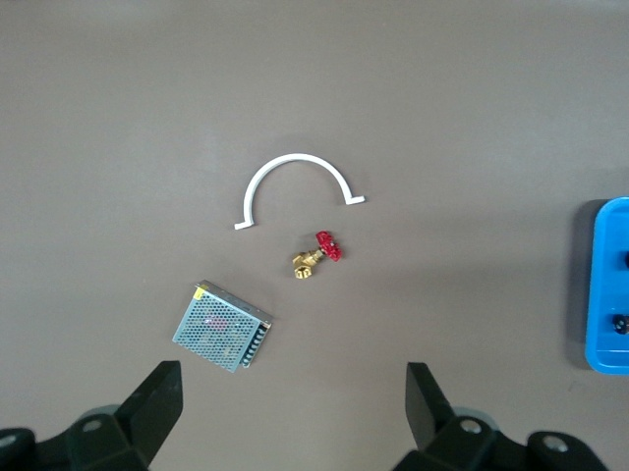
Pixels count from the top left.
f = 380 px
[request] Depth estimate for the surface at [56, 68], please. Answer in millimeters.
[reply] I'd estimate 589 millimeters.
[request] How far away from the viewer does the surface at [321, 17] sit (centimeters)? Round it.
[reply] 56 centimeters, roughly.
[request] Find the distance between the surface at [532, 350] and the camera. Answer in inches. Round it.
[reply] Its depth is about 23 inches.
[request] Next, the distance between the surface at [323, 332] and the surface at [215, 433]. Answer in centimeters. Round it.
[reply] Around 26 centimeters.
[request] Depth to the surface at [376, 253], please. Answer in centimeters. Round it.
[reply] That's 59 centimeters.
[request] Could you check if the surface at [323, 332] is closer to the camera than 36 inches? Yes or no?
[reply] Yes
